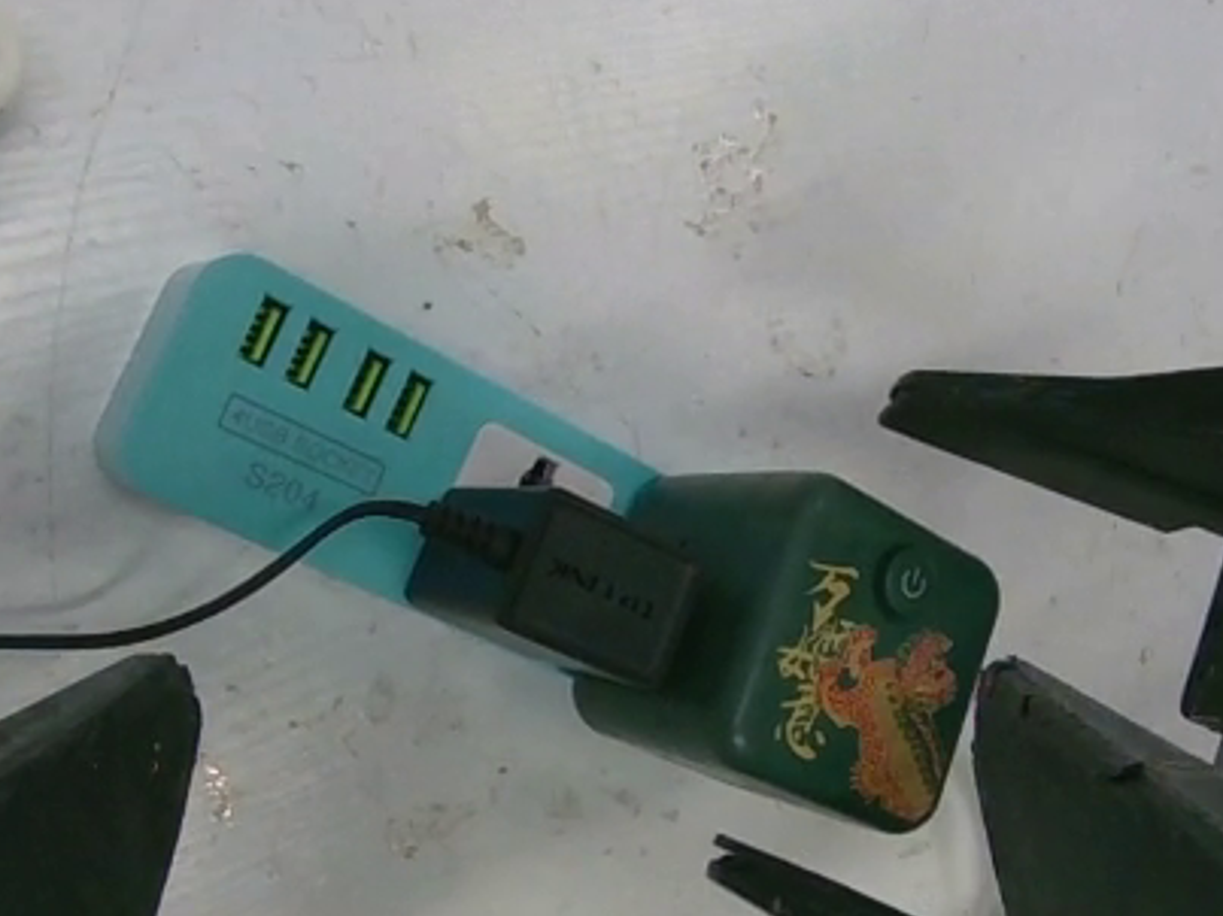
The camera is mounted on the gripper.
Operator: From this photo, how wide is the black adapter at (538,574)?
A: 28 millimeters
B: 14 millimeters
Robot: A
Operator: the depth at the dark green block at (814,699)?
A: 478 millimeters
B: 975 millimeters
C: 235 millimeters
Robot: C
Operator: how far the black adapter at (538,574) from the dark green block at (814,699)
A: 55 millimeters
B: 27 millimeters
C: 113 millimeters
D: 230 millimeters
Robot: A
